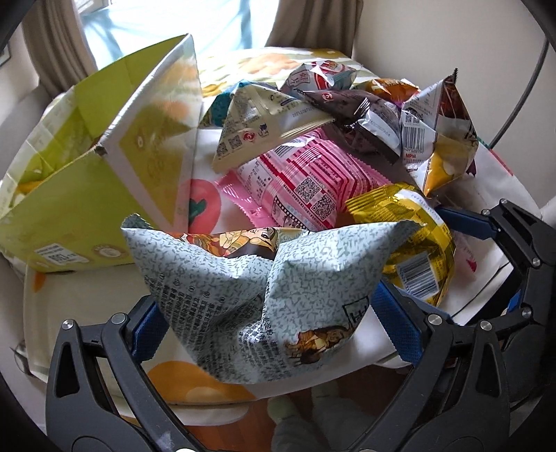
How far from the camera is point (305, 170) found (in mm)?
156

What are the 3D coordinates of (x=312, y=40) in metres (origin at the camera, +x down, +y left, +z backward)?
(-1.128, -0.232, -1.039)

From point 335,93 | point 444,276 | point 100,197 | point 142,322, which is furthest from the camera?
point 335,93

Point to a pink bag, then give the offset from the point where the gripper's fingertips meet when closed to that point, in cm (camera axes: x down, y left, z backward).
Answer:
(299, 180), offset (-6.0, -1.7, -2.5)

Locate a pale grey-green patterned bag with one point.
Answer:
[264,295]

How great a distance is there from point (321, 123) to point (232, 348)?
0.183m

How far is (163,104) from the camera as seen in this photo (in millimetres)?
131

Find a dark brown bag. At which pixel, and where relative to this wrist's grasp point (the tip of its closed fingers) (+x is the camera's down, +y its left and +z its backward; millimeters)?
[350,104], offset (-143, -72, -52)

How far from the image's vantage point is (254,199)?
0.592 feet

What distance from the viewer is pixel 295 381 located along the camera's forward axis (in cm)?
11.9

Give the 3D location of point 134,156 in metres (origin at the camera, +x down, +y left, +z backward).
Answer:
(-0.030, 0.075, -0.092)

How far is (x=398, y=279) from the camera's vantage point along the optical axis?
4.74 inches

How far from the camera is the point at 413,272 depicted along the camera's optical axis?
11.8 cm

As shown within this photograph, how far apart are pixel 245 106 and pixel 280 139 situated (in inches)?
1.89

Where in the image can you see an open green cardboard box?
(62, 194)

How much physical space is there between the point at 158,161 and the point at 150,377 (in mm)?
173

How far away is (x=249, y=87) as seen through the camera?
18.0 cm

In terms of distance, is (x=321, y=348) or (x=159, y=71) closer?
(x=321, y=348)

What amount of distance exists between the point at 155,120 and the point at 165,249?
4.00 inches

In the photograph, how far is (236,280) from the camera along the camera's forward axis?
72 mm

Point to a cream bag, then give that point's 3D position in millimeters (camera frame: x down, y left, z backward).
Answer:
[256,118], at (-88, 19, -182)

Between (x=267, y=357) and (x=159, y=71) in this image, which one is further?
(x=159, y=71)
